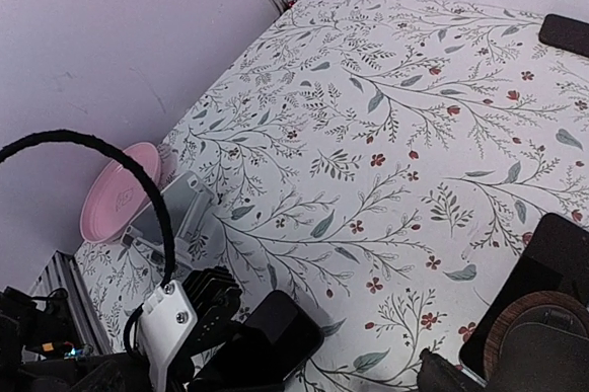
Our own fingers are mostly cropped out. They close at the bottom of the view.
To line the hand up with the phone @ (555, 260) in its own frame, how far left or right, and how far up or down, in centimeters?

22.2 cm to the right / 3.7 cm down

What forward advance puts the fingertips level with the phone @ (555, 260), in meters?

0.100 m

